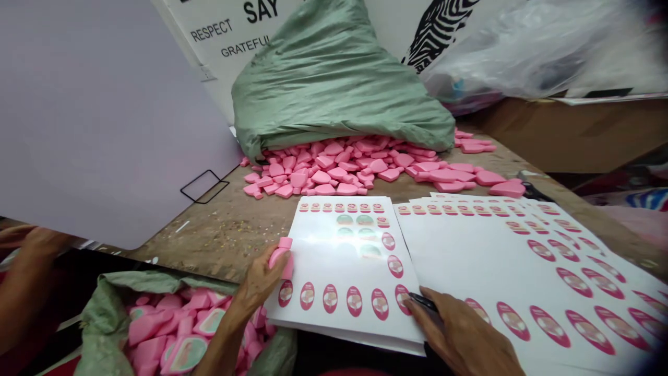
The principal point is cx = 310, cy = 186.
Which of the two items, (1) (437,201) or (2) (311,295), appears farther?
(1) (437,201)

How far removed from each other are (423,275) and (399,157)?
1.450 feet

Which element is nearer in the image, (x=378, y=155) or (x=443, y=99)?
(x=378, y=155)

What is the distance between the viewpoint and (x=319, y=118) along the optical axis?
589 mm

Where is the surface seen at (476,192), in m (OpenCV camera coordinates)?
(0.464, 0.021, 0.454)

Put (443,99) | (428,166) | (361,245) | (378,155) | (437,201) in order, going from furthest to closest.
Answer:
(443,99), (378,155), (428,166), (437,201), (361,245)

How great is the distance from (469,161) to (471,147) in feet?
0.307

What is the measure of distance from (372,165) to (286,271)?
1.490ft

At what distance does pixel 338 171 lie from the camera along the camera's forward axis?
1.792 feet

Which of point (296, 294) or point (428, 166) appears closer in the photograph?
point (296, 294)

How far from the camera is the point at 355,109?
0.595 meters

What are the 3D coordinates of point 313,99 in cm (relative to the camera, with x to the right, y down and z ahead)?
(1.0, -43.4, 60.5)

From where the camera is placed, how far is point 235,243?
42.4 centimetres

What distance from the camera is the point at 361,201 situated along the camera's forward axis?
0.455m

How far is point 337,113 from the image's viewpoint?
0.593m

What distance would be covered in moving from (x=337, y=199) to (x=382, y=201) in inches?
4.73

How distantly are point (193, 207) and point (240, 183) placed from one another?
0.624 ft

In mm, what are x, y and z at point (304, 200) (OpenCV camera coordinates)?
(-17, 53, 492)

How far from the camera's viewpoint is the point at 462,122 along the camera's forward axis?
0.824 meters

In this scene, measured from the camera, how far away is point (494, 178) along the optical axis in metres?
0.461

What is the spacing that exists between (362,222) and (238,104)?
2.558 ft

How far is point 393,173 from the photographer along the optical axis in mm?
534

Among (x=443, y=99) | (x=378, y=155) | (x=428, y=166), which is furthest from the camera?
(x=443, y=99)
